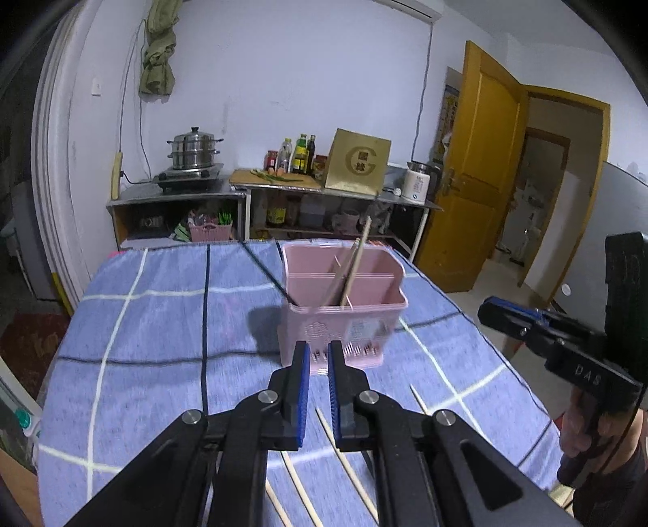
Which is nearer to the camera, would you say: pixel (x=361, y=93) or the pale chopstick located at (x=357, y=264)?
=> The pale chopstick located at (x=357, y=264)
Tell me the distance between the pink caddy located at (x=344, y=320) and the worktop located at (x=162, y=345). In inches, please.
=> Approximately 10.2 inches
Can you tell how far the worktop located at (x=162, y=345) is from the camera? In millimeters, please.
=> Approximately 297 millimeters
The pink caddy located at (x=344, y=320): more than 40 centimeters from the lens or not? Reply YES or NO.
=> NO
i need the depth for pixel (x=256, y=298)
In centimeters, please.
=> Approximately 42.3 centimeters
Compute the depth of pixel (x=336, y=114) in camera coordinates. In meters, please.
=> Approximately 1.322 meters
